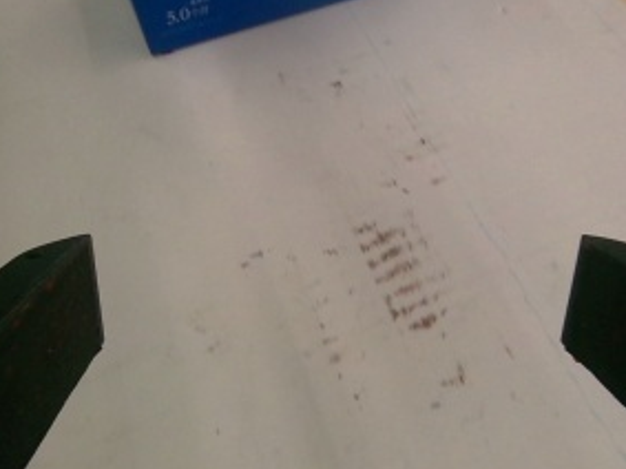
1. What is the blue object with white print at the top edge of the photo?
A box
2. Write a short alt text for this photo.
Gripper above a pale surface with brown scuff marks
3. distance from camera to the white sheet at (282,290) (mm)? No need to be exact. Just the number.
284
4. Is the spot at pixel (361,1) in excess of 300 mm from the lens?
yes
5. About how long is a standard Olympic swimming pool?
A standard Olympic swimming pool is 50 metres long.
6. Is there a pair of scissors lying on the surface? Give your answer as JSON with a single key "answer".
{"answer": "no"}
